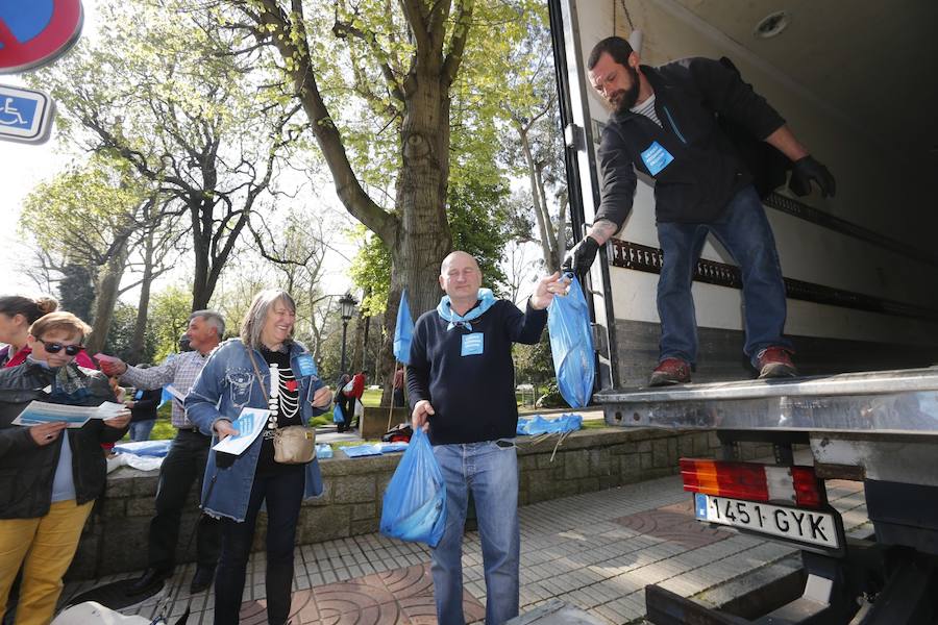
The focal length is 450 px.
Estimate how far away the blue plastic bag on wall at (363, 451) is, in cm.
432.8
